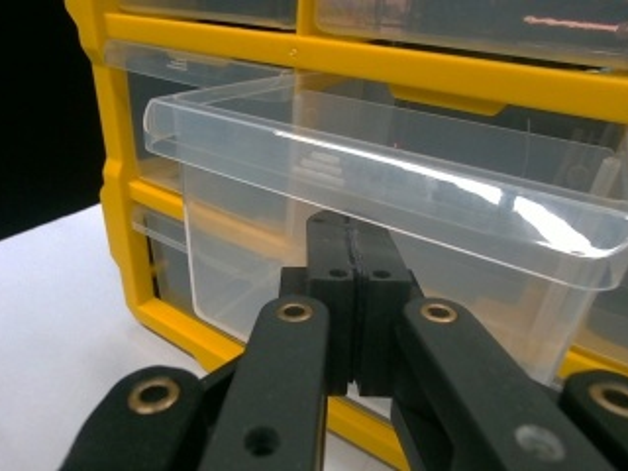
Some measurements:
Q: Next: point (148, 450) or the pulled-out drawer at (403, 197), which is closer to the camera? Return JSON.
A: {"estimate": "point (148, 450)"}
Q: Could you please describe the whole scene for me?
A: A yellow-framed storage cabinet with clear plastic drawers stands on a pale surface, and one of its drawers is pulled out. A black gripper with brass-coloured rings at its joints reaches in from the bottom of the photo, with its fingers closed together in front of the open drawer. The background at the upper left is dark.
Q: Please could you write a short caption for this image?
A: Gripper at an open clear drawer
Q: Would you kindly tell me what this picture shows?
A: It shows a black gripper in front of an open, clear plastic drawer in a yellow-framed cabinet.
